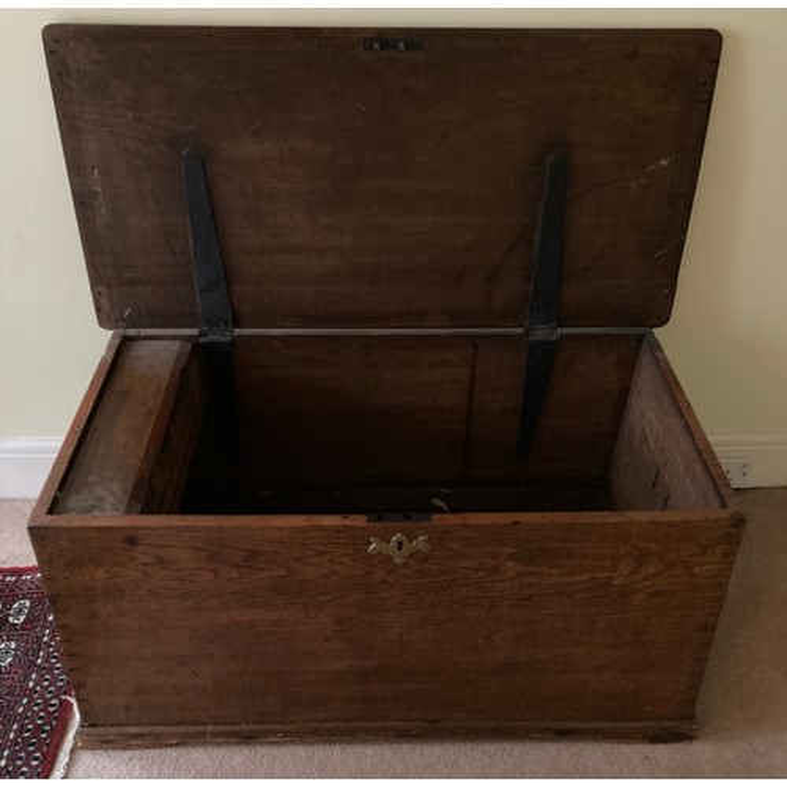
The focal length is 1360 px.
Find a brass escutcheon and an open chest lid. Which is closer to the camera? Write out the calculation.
Brass escutcheon: pixel (400, 546), depth ≈ 189.9 cm
Open chest lid: pixel (384, 167), depth ≈ 214.9 cm
Comparison: 189.9 < 214.9
Closer to the camera: brass escutcheon
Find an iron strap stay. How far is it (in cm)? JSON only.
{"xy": [211, 299], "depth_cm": 225.4}
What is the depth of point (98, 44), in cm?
204.1
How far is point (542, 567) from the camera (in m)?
1.94
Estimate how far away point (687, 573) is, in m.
1.96
